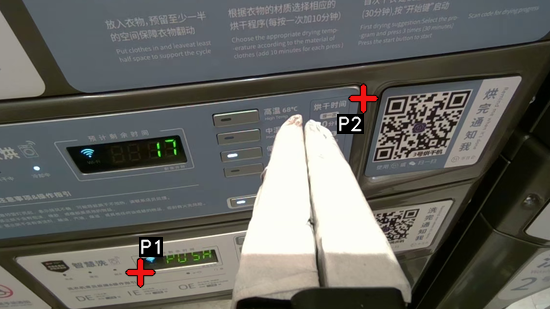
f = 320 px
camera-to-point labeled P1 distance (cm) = 36.1
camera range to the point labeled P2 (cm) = 24.2
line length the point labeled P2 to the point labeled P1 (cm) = 30.7
